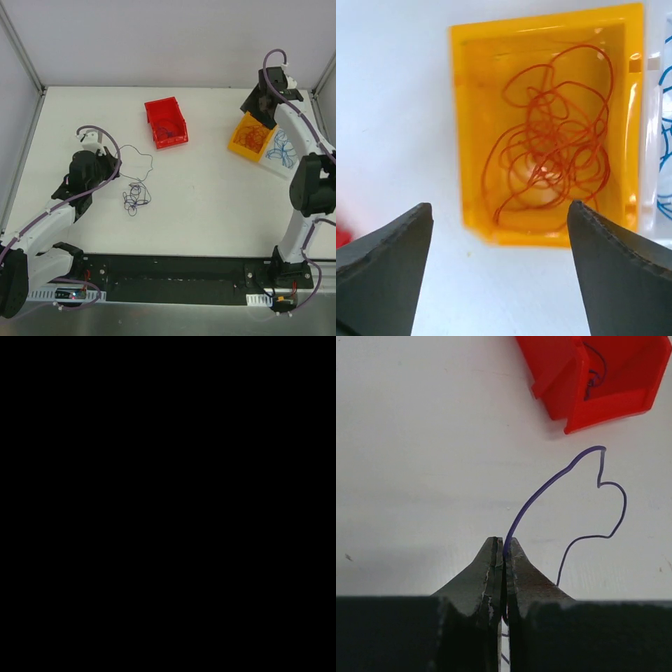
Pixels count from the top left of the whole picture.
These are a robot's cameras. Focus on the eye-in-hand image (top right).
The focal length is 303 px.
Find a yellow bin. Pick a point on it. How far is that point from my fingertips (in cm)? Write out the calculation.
Where the fingertips would meet: at (499, 206), depth ≈ 14.9 cm
Yellow bin: at (540, 22), depth ≈ 18.3 cm
Forward = object depth − fingertip depth = 18.3 − 14.9 = 3.4 cm
Right of the fingertips ≈ 2.5 cm
Down from the fingertips ≈ -10.8 cm
Straight-line distance = √(forward² + right² + down²) = √(3.4² + 2.5² + (-10.8)²) = 11.6 cm
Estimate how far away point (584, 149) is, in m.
0.261
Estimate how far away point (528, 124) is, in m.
0.271
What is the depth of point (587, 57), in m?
0.245
